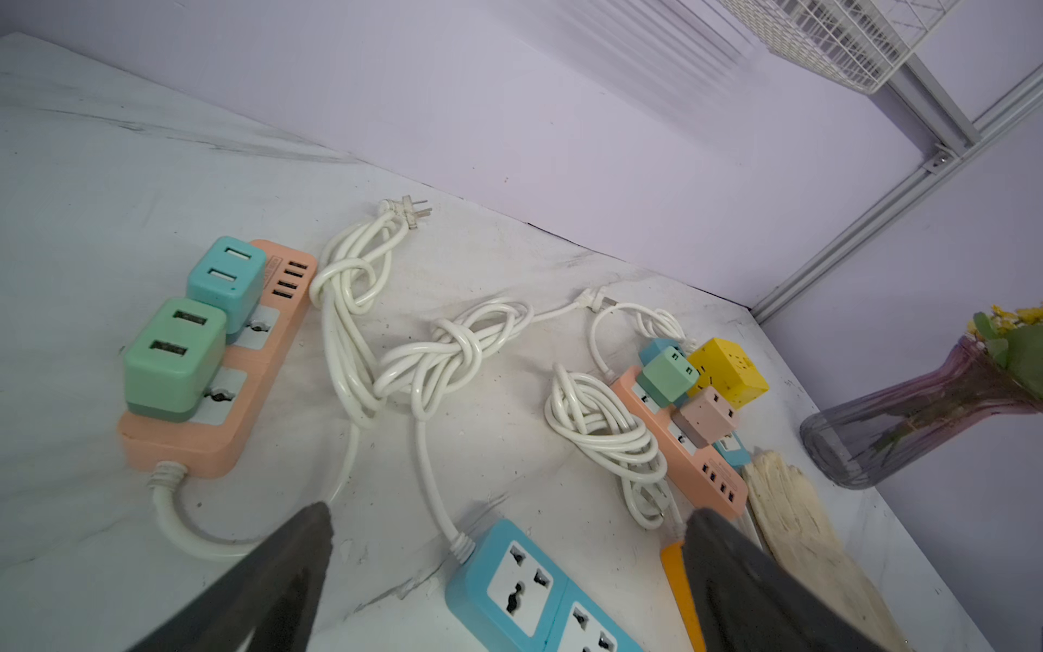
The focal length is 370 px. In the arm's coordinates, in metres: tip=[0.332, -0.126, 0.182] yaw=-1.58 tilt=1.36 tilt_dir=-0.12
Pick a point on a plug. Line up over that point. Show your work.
Plug: pixel (171, 358)
Going straight down, the gripper lands: below the image
Gap right in the image ≈ -0.130 m
Gap up in the image ≈ 0.076 m
Image right, in the arm's axes = (cos(yaw), sin(yaw)) = (cos(-1.58), sin(-1.58)) = (-0.009, -1.000)
Image up, in the arm's axes = (-sin(yaw), cos(yaw)) = (1.000, -0.009)
Move = gap right × image right + gap up × image up = -0.130 × (-0.009, -1.000) + 0.076 × (1.000, -0.009) = (0.077, 0.129) m
Goal = tip + move = (0.332, -0.126) + (0.077, 0.129) = (0.409, 0.003) m
Length of the move = √(0.077² + 0.129²) = 0.150 m
Already lined up (within 0.02 m)? 0.150 ≥ 0.02, so no
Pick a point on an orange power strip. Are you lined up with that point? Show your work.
Orange power strip: pixel (204, 442)
Going straight down, the gripper lands: below the image
Gap right in the image ≈ -0.114 m
Gap up in the image ≈ 0.066 m
Image right, in the arm's axes = (cos(yaw), sin(yaw)) = (cos(-1.58), sin(-1.58)) = (-0.009, -1.000)
Image up, in the arm's axes = (-sin(yaw), cos(yaw)) = (1.000, -0.009)
Move = gap right × image right + gap up × image up = -0.114 × (-0.009, -1.000) + 0.066 × (1.000, -0.009) = (0.067, 0.113) m
Goal = tip + move = (0.332, -0.126) + (0.067, 0.113) = (0.399, -0.013) m
Length of the move = √(0.067² + 0.113²) = 0.131 m
Lined up (within 0.02 m)? 0.131 ≥ 0.02, so no
